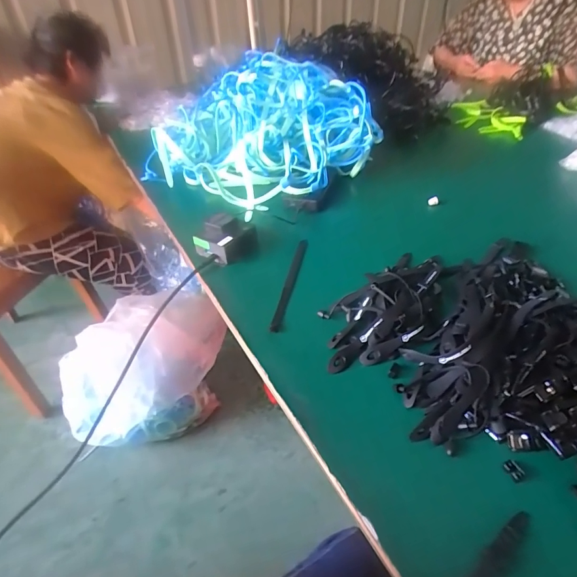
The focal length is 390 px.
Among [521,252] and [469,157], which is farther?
[469,157]

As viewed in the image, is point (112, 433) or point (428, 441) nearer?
point (428, 441)

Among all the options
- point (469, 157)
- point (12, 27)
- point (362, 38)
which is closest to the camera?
point (469, 157)

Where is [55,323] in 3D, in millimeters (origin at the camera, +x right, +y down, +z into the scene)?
(-1001, 150, 1674)

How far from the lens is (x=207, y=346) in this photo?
1.175m

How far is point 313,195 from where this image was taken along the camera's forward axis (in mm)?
726

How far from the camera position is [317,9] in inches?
88.30

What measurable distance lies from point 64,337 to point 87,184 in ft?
2.240

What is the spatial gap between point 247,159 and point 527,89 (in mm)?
839

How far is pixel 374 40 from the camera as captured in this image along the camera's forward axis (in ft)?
4.292

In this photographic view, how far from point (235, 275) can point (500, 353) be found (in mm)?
361

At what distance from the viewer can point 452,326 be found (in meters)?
0.443

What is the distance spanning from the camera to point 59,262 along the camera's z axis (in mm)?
1190

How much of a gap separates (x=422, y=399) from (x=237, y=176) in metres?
0.605

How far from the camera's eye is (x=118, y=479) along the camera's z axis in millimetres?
1076

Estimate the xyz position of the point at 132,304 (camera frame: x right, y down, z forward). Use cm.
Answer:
(-46.9, 4.8, 117.3)

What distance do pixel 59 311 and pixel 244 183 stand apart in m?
1.407

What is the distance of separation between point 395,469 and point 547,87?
1222 millimetres

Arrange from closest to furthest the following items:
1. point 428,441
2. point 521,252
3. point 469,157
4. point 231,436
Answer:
point 428,441, point 521,252, point 469,157, point 231,436

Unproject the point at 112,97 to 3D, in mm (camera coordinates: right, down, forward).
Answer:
(-690, -749, 1527)

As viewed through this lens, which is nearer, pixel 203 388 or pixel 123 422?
pixel 123 422

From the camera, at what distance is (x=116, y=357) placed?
1.050 meters

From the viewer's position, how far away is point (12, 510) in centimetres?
105.4
